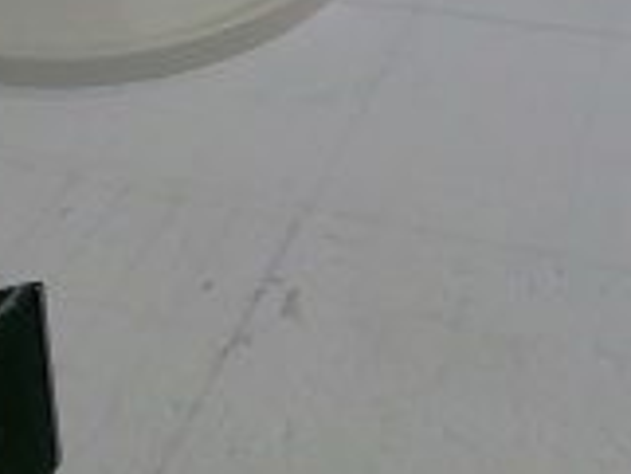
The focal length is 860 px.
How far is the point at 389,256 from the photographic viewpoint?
0.810ft

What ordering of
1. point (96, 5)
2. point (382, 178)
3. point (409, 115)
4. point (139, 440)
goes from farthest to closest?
1. point (96, 5)
2. point (409, 115)
3. point (382, 178)
4. point (139, 440)

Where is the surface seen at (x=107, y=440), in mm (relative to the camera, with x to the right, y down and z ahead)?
(-51, 50, 204)

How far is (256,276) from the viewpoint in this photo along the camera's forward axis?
0.244 metres

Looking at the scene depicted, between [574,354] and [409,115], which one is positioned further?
[409,115]

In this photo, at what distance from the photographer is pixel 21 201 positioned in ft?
0.895

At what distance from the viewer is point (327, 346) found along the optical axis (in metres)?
0.223

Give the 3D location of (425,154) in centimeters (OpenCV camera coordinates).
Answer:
(3.5, -2.6, 28.0)

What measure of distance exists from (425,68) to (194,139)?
0.291 ft

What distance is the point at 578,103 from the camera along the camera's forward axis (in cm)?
29.8

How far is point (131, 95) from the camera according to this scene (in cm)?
31.4

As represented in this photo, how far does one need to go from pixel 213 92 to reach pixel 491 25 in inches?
4.37

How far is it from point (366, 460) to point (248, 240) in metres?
0.082

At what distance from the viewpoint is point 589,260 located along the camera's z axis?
0.243m

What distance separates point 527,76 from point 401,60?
0.149 feet

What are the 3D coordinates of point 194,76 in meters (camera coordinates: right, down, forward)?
(-0.046, -0.060, 0.322)

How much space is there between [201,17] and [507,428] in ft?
0.661

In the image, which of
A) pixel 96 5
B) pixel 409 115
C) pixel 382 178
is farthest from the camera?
pixel 96 5

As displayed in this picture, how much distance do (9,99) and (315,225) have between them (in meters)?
0.137

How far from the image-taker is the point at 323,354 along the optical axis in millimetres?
221

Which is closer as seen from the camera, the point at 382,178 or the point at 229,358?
the point at 229,358

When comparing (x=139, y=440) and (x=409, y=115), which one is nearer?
(x=139, y=440)

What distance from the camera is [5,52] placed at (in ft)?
1.050
